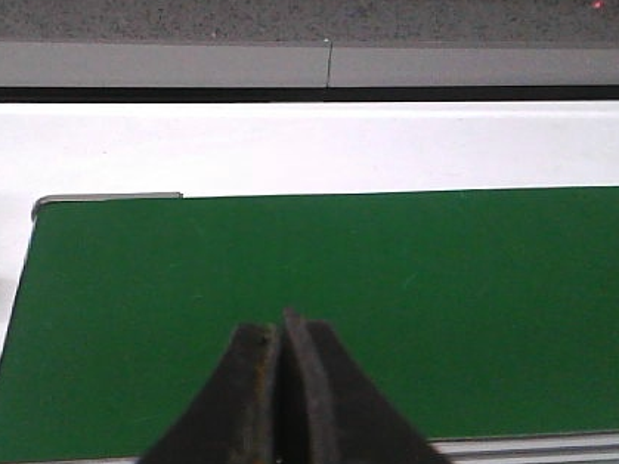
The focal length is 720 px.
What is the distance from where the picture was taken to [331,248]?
372mm

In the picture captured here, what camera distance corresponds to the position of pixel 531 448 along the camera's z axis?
308 millimetres

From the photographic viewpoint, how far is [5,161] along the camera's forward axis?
0.506 metres

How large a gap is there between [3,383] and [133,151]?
0.250 metres

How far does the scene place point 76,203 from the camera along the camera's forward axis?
38.4 cm

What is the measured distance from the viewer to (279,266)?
362 millimetres

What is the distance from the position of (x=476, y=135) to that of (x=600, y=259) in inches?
7.89

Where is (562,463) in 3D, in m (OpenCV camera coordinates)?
(0.106, 0.097, 0.318)

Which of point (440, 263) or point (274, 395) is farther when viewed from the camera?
point (440, 263)

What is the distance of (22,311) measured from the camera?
33.4cm

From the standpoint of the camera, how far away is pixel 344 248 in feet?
1.221

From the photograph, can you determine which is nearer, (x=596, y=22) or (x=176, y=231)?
(x=176, y=231)

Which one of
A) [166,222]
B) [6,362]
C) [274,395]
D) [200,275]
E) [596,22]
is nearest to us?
[274,395]

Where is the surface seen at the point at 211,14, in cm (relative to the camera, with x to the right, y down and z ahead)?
(-7.0, -15.7, 51.4)

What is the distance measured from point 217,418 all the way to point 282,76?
503 mm

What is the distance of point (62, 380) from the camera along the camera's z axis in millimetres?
309

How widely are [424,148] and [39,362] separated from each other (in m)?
0.328

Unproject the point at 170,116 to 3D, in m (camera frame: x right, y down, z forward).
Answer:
(-0.108, -0.090, 0.555)

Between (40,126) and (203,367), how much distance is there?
0.301m

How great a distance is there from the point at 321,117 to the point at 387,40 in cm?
7.6

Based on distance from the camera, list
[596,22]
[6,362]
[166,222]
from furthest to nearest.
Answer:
[596,22] → [166,222] → [6,362]

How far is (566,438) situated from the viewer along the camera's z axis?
30.9cm

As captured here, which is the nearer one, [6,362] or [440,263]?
[6,362]
